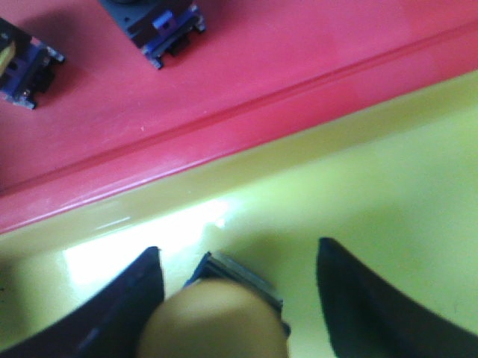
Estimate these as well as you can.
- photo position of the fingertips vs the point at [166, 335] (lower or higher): higher
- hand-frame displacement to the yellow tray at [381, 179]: right 2.5 in, up 0.4 in, forward 2.2 in
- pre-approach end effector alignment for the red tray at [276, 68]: right 0.7 in, up 2.2 in
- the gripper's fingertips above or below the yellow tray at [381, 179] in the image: below
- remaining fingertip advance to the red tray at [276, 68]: 3.3 in
